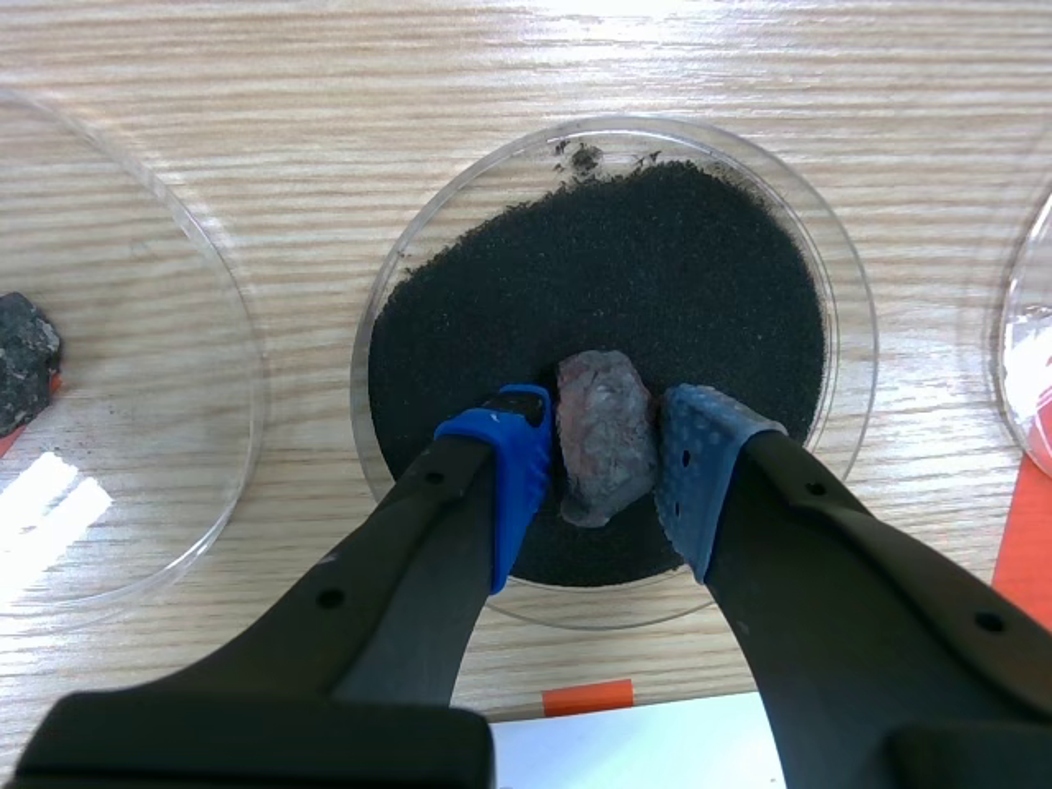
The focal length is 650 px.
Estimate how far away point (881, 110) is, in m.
0.12
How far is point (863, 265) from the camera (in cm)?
12.4
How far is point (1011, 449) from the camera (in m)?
0.14
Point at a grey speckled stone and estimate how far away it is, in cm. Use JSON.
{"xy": [30, 346], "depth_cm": 10.1}
